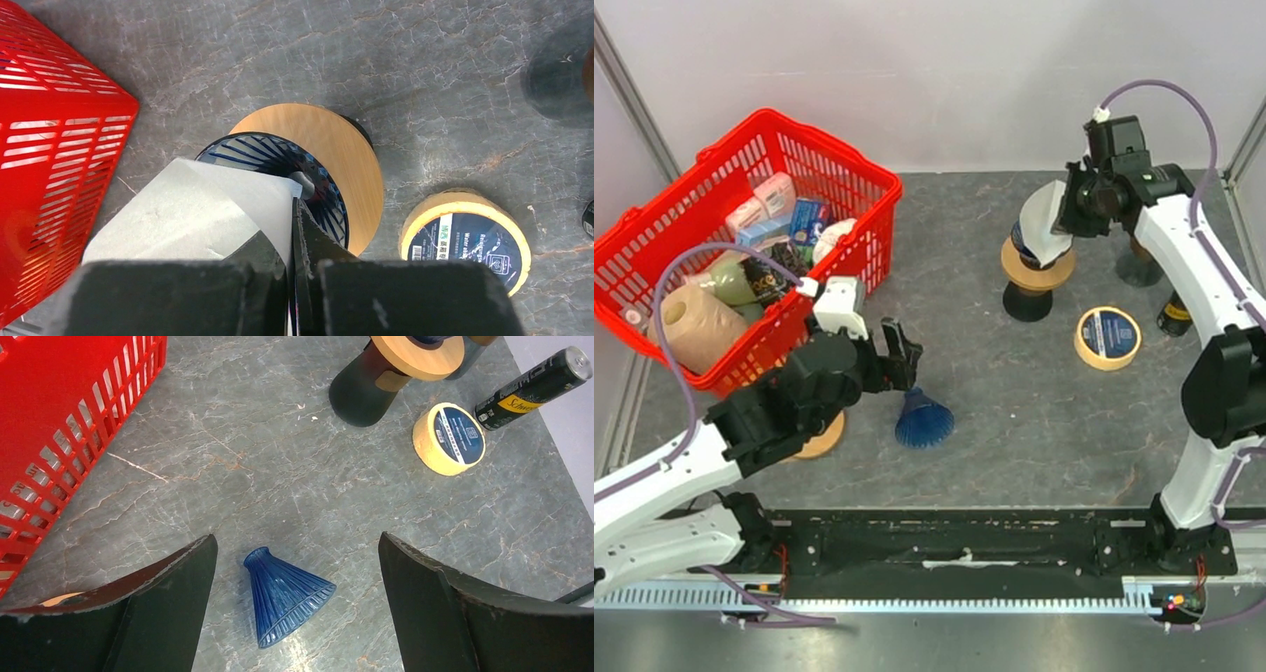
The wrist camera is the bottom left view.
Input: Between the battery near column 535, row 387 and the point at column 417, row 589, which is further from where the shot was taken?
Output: The battery near column 535, row 387.
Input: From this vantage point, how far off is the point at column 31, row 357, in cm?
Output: 16 cm.
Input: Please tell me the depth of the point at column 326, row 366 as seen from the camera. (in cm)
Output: 46 cm.
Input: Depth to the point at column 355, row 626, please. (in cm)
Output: 36 cm.
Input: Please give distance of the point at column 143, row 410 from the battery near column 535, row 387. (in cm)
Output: 53 cm.
